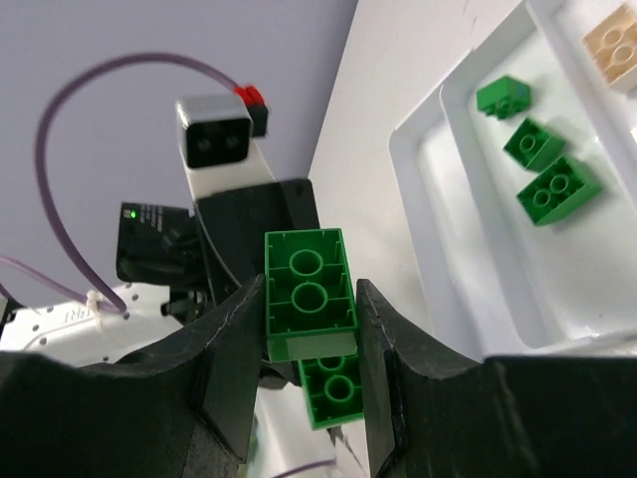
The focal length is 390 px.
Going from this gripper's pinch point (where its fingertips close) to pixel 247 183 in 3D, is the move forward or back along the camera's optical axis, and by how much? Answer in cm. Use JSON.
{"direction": "forward", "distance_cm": 11.0}

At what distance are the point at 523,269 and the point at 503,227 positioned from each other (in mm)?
40

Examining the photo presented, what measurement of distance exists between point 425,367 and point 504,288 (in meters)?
0.267

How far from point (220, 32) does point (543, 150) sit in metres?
0.542

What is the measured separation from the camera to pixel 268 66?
26.76 inches

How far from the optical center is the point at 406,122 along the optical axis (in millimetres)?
435

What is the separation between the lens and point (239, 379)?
9.7 centimetres

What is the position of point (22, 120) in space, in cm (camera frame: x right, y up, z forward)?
(-45.6, 17.4, 58.0)

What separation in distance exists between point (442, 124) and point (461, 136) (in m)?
0.068

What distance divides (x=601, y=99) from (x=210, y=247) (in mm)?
297

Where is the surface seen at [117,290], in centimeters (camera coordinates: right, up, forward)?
(-21.0, -5.4, 39.2)

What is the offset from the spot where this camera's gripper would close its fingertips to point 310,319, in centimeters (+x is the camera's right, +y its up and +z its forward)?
(0.0, -1.1, -1.1)

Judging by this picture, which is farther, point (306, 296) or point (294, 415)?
point (294, 415)

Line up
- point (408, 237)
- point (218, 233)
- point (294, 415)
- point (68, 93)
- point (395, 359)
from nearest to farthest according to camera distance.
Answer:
point (395, 359), point (218, 233), point (408, 237), point (68, 93), point (294, 415)

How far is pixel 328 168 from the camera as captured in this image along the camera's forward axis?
0.680 metres

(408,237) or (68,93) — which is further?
(68,93)

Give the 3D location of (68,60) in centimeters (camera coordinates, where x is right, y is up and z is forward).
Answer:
(-38.0, 26.0, 56.8)

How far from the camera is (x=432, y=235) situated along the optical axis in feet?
1.367

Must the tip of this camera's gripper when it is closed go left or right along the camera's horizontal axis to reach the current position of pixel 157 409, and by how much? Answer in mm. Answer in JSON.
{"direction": "left", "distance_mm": 18}

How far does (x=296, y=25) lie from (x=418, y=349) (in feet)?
2.317

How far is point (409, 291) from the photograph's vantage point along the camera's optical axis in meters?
0.461

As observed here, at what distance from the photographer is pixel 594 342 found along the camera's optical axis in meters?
0.252

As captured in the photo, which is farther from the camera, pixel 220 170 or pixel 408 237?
pixel 408 237

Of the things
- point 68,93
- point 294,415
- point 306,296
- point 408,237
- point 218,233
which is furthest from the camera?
point 294,415

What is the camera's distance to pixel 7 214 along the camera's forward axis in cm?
62.5

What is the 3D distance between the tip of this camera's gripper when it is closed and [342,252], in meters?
0.017

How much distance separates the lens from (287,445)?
0.717m
